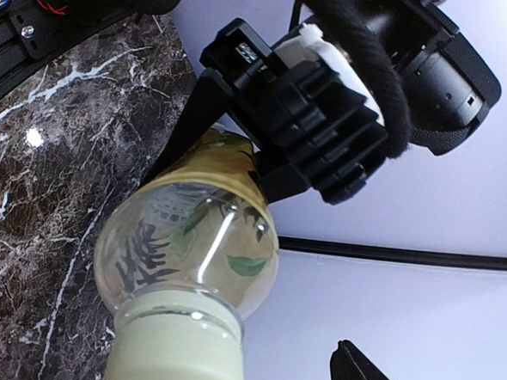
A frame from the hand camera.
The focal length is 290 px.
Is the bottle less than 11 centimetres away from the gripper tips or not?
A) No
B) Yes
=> B
